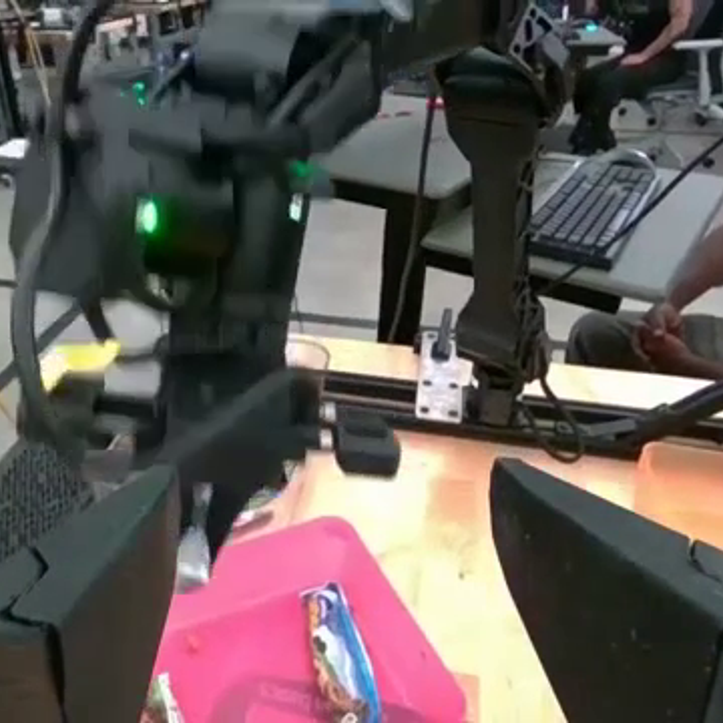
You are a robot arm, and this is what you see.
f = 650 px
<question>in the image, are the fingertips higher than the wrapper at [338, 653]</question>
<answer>yes</answer>
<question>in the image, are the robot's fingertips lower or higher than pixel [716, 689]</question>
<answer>higher</answer>
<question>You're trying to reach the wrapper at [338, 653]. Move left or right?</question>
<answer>right</answer>
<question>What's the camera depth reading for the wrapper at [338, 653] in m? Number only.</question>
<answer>0.466</answer>
